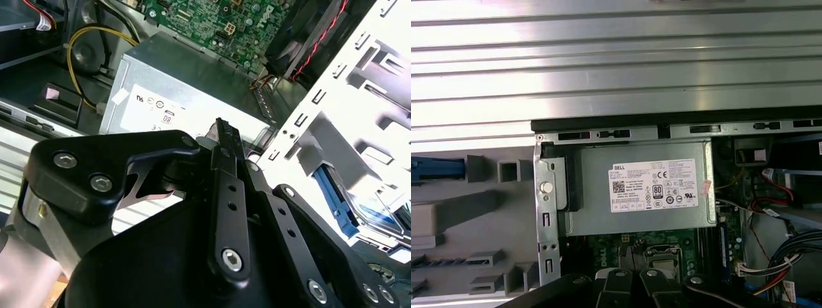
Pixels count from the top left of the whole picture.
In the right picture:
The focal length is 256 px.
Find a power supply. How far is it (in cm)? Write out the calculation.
Location: (636, 192)
Endpoints: (582, 190), (711, 181)
Apparent span = √((711 − 582)² + (190 − 181)²) = 129 px
Real span ≈ 11.4 cm
Distance = focal length × real span ÷ apparent span = 256 × 11.4 ÷ 129 = 22.6 cm
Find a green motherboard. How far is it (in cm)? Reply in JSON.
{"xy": [607, 244], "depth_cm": 36.0}
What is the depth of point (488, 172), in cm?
37.1
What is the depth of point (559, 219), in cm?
21.5
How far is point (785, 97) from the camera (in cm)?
38.7
